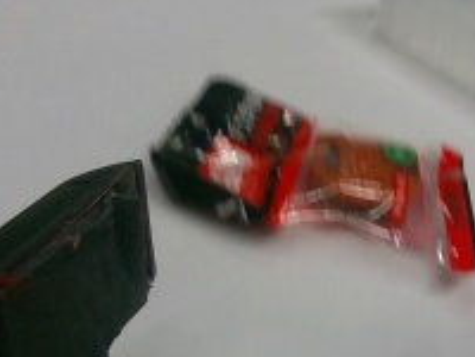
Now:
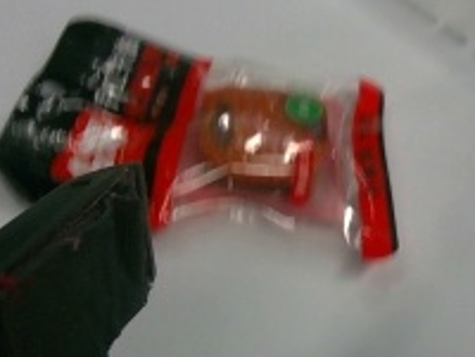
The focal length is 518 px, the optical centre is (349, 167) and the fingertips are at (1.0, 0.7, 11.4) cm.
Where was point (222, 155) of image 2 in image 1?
[332, 178]
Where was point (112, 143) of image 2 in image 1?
[243, 165]
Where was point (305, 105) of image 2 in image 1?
[400, 152]
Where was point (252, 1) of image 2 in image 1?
[350, 83]
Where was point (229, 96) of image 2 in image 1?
[336, 138]
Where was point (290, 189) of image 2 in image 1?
[389, 209]
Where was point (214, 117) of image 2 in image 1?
[325, 151]
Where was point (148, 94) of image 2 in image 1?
[269, 133]
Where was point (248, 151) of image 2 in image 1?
[353, 177]
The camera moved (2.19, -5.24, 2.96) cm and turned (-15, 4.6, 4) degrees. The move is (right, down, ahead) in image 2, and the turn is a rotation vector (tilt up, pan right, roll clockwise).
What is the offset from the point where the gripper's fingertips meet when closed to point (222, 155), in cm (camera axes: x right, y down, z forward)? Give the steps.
Match in image 1: (332, 178)
Lens distortion: small
Without the rotation = (332, 178) rotated by (15, -4.6, -4) degrees = (285, 42)
Disparity in y = 42 - 155 = -113 px
Pixels from centre = 42 - 167 = -125 px
Depth = (focal length * move down - pixels from centre * move ahead) / disparity = (518 * (-5.24) - (-125) * 2.96) / (-113) = (-2714.32 - (-370)) / (-113) = -2344.32 / (-113) = 20.7 cm
Right of the camera = (x - centre x) * depth / focal length = (222 - 349) * 20.7 / 518 = -5.1 cm
Down from the camera = (y - centre y) * depth / focal length = (155 - 167) * 20.7 / 518 = -0.5 cm
Offset = (right, down, depth) - fingertips = (-5.1, -0.5, 20.7) - (1.0, 0.7, 11.4) = (-6.1, -1.2, 9.3) cm
Would closing now pinch that exact spot? no
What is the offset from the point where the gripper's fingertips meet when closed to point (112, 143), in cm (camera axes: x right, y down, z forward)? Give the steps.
Match in image 1: (243, 165)
Lens distortion: small
Without the rotation = (243, 165) rotated by (15, -4.6, -4) degrees = (189, 34)
Disparity in y = 34 - 143 = -109 px
Pixels from centre = 34 - 167 = -133 px
Depth = (focal length * move down - pixels from centre * move ahead) / disparity = (518 * (-5.24) - (-133) * 2.96) / (-109) = (-2714.32 - (-393.68)) / (-109) = -2320.64 / (-109) = 21.3 cm
Right of the camera = (x - centre x) * depth / focal length = (112 - 349) * 21.3 / 518 = -9.7 cm
Down from the camera = (y - centre y) * depth / focal length = (143 - 167) * 21.3 / 518 = -1.0 cm
Offset = (right, down, depth) - fingertips = (-9.7, -1.0, 21.3) - (1.0, 0.7, 11.4) = (-10.7, -1.7, 9.9) cm
Would closing now pinch that exact spot? no
